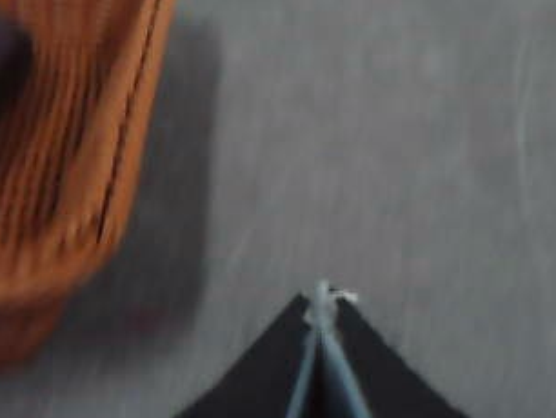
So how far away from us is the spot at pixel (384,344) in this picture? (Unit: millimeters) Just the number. 110
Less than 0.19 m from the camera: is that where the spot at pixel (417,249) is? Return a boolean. False
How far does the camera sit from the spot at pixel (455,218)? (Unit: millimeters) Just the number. 360
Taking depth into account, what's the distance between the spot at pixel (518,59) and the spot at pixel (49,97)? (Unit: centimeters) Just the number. 27.9
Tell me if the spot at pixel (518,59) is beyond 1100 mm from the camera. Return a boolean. False
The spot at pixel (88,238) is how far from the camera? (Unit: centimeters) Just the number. 24.1
